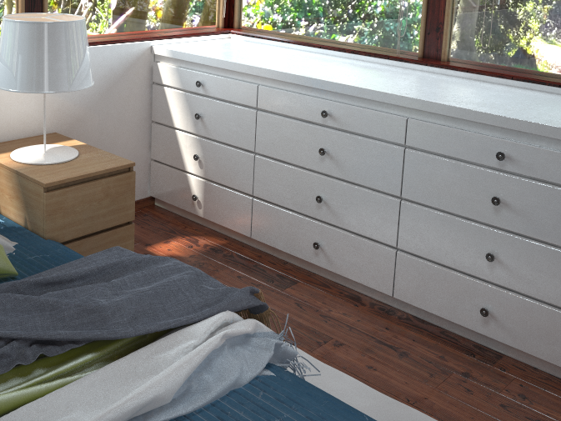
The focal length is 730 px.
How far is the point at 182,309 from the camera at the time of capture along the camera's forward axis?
2133 millimetres

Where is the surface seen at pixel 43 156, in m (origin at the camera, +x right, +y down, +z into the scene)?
(-0.98, -0.22, 2.99)

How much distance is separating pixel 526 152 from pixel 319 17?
1.65 meters

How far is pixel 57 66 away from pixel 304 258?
1.37 m

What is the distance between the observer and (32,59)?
107 inches

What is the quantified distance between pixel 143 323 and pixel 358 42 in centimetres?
218

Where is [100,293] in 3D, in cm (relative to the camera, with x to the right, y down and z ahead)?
(-51, 23, 211)

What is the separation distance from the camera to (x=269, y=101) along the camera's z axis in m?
3.26

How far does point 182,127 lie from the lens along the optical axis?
12.1 feet

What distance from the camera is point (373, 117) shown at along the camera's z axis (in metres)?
2.92

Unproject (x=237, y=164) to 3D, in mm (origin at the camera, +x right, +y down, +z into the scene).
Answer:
(-202, -217, 3485)

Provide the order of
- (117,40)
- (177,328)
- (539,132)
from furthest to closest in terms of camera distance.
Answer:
(117,40)
(539,132)
(177,328)

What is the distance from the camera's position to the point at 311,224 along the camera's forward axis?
3272mm

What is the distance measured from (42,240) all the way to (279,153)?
1.09 m

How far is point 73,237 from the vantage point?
9.50ft

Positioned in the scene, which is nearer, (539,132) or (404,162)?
(539,132)

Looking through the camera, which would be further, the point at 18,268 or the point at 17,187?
the point at 17,187

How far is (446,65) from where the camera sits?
10.9 ft

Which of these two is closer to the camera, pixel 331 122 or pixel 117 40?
pixel 331 122

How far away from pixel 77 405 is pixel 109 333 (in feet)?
0.68

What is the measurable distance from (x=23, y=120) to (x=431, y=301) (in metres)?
1.93

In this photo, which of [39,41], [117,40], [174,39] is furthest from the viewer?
[174,39]

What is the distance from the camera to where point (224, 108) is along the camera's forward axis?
346cm
